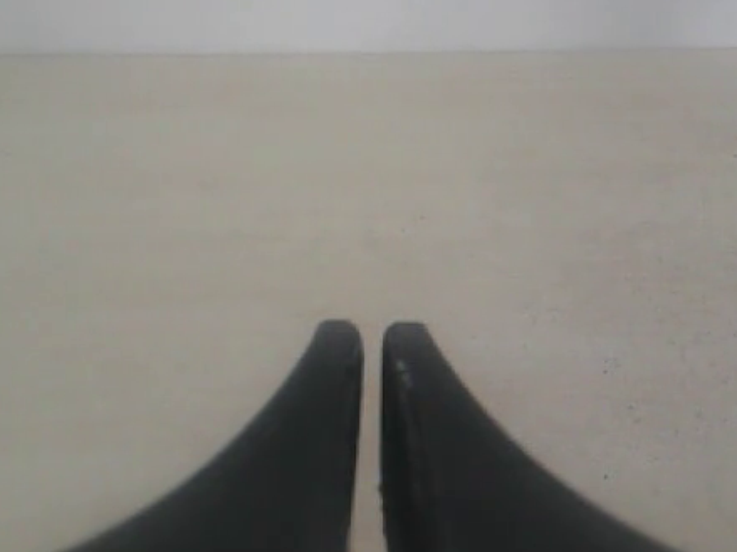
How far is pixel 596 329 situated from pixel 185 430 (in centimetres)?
19.4

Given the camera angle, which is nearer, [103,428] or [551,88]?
[103,428]

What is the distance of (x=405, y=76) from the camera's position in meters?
0.63

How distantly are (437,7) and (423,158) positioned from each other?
6.65 inches

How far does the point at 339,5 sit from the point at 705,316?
1.220ft

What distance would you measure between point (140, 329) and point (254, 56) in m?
0.33

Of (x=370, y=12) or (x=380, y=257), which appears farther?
(x=370, y=12)

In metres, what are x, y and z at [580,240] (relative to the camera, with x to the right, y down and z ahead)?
(0.117, -0.020, 0.455)

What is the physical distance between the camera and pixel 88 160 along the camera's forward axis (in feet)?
1.77

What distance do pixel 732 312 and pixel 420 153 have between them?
21.6cm

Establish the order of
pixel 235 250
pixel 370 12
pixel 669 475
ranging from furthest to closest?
pixel 370 12, pixel 235 250, pixel 669 475

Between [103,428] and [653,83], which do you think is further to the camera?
[653,83]

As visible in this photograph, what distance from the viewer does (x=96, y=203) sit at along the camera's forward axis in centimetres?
49.7

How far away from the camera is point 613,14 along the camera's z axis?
2.081 ft

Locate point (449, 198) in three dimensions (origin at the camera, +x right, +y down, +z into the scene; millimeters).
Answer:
(48, -46, 492)

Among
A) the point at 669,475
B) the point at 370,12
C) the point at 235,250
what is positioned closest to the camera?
the point at 669,475

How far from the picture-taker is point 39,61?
0.66 metres

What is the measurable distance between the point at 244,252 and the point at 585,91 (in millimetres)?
299

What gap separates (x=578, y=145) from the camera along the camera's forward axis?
0.54 metres

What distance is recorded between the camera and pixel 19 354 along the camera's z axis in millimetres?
396

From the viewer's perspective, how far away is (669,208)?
1.561 ft

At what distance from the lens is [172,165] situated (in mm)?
530

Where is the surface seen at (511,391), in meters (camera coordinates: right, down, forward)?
(0.062, 0.050, 0.368)
